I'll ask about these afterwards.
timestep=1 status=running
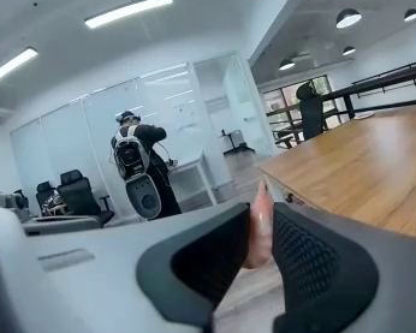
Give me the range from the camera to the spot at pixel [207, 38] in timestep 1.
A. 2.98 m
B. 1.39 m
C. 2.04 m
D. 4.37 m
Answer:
A
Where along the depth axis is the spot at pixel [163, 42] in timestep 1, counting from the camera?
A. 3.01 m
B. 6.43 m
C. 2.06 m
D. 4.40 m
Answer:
A
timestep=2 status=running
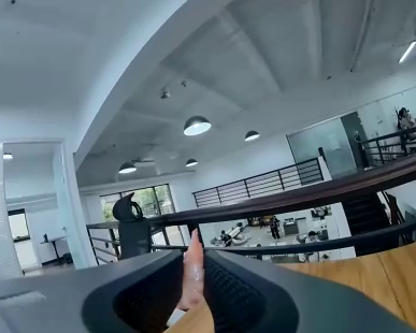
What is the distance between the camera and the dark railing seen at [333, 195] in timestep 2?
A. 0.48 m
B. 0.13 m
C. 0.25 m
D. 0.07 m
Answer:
A
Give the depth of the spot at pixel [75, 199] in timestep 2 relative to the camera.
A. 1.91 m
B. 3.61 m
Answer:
A
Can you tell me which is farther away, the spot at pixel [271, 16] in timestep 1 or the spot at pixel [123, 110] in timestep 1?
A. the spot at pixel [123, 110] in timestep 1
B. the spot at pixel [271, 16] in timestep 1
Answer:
A
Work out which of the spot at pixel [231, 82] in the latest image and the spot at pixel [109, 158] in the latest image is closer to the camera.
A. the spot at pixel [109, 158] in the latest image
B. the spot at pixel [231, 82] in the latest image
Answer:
B
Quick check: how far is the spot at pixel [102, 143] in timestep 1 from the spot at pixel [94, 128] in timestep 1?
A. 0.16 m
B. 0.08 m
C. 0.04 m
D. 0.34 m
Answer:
D
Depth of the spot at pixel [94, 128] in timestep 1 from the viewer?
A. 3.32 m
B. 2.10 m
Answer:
A
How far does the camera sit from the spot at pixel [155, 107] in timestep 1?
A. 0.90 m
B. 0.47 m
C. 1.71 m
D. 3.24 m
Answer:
D
